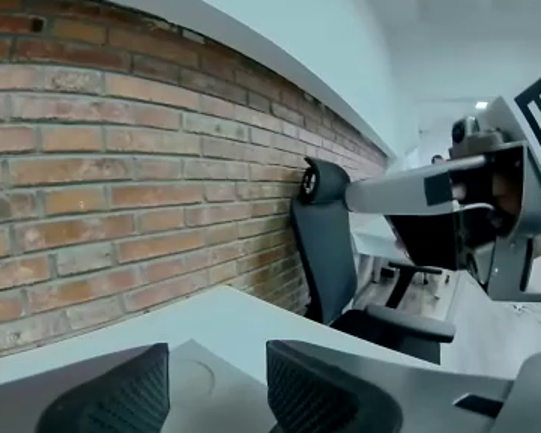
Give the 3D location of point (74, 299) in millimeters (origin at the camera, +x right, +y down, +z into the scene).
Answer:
(-357, 154, 301)

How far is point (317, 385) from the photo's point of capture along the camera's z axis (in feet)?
0.20

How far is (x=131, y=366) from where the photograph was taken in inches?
2.20

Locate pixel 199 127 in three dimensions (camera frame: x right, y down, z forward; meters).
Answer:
(-0.167, -0.224, 0.522)

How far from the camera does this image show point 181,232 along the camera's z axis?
0.50 m

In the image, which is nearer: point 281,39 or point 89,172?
point 89,172

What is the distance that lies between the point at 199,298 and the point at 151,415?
50.5 centimetres

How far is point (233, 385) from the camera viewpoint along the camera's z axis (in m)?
0.23

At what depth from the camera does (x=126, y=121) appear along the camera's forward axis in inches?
14.82

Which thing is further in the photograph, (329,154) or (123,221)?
(329,154)

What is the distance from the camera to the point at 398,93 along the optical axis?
6.078ft

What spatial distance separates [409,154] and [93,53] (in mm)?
3235

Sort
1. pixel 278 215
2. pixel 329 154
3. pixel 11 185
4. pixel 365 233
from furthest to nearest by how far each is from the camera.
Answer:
pixel 365 233
pixel 329 154
pixel 278 215
pixel 11 185

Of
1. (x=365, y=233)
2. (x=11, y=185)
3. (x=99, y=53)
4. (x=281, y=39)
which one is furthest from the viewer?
(x=365, y=233)

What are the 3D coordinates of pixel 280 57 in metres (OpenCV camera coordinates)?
(0.046, -0.457, 0.603)

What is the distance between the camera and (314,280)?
2.410ft

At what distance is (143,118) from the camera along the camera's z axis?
40.4 cm

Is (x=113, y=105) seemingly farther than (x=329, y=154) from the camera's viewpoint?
No

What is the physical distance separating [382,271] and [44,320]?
3.03 meters

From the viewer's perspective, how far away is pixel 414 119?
254.6cm

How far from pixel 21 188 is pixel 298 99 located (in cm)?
94.1

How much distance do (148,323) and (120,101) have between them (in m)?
0.47

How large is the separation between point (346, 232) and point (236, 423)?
0.94 meters
